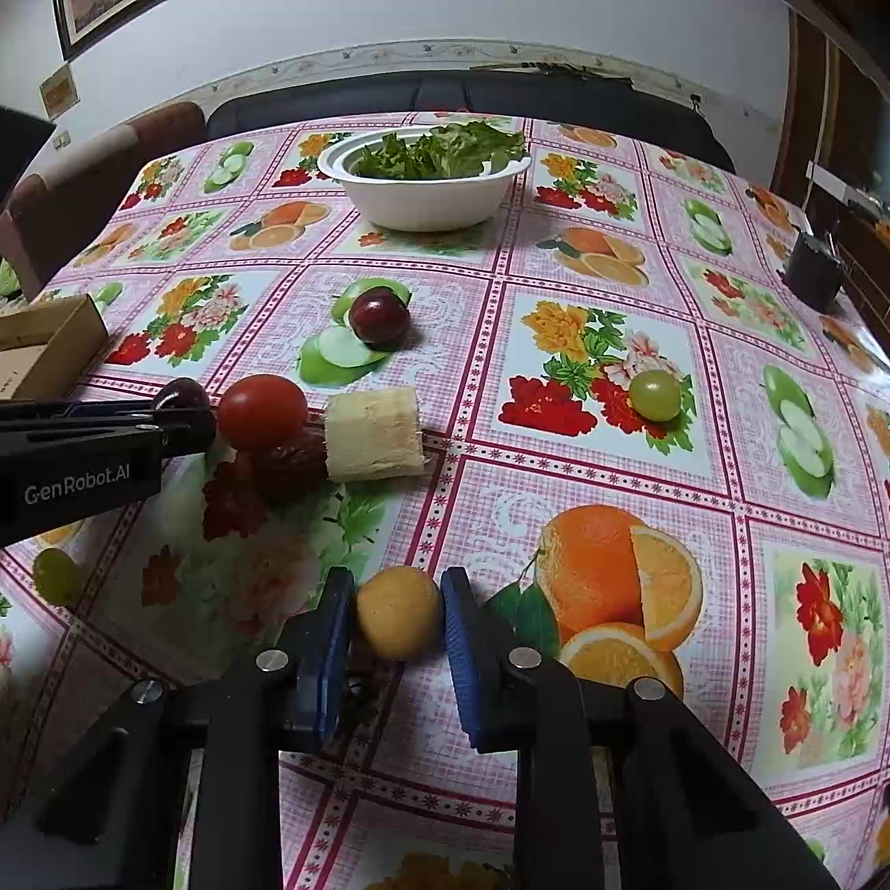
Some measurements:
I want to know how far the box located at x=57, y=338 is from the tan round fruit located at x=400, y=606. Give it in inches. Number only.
9.9
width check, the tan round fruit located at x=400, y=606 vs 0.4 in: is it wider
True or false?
true
